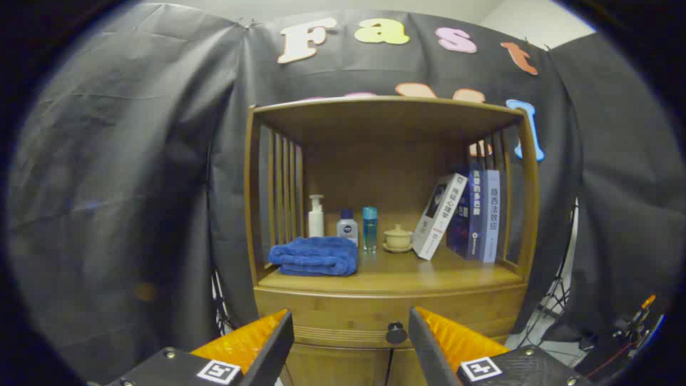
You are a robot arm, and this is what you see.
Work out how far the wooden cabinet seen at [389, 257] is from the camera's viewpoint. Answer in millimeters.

roughly 566 millimeters

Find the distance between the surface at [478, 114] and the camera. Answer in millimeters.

roughly 407 millimeters

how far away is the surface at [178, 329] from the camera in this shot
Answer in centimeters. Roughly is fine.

roughly 52 centimeters

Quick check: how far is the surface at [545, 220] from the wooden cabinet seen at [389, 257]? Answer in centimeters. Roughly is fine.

roughly 75 centimeters

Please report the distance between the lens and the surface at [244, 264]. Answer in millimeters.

roughly 747 millimeters

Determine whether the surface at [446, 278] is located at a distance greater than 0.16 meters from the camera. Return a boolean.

true

